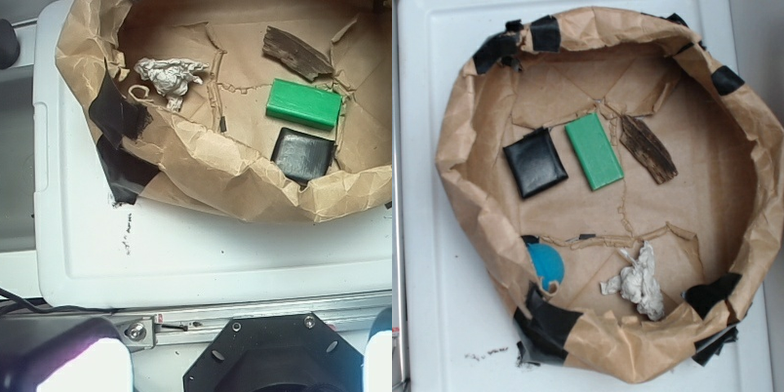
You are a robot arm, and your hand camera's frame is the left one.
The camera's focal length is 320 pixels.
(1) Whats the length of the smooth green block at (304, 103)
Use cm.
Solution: 6.0 cm
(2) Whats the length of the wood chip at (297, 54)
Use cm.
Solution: 6.9 cm
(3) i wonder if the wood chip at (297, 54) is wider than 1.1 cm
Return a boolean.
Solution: True
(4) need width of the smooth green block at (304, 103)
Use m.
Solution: 0.032 m
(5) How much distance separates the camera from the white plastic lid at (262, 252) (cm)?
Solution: 28.5 cm
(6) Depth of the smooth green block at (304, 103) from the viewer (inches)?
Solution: 10.7 in
